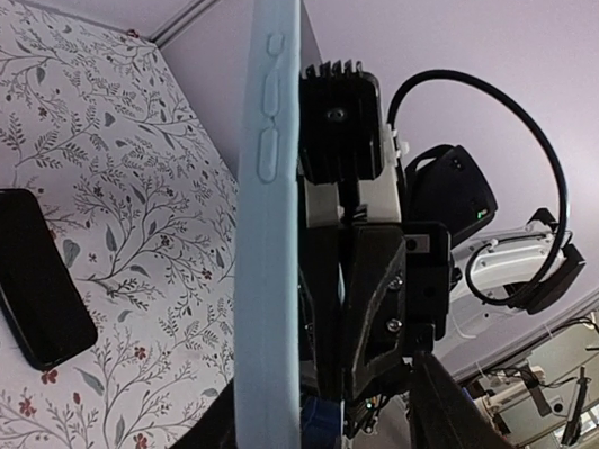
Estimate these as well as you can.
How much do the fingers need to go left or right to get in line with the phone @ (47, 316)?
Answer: 22.7 cm to the left
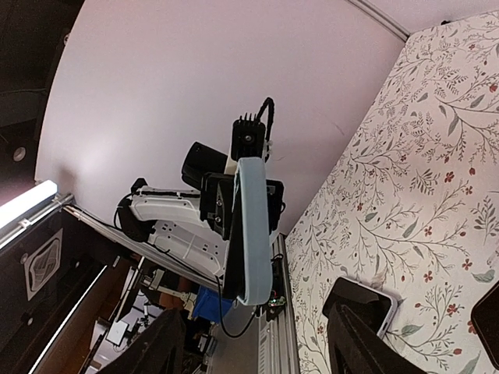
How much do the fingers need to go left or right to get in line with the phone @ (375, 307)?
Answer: 16.1 cm to the right
